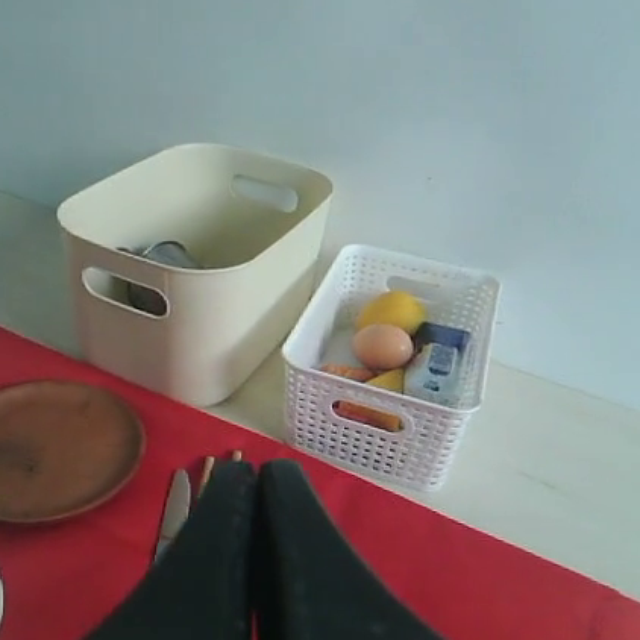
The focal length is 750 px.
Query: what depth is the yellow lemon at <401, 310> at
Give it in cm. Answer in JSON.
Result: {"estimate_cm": 68.2}
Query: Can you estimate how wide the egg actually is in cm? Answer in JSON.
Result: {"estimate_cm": 5.3}
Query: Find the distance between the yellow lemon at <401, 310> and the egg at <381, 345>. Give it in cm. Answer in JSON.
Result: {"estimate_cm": 5.3}
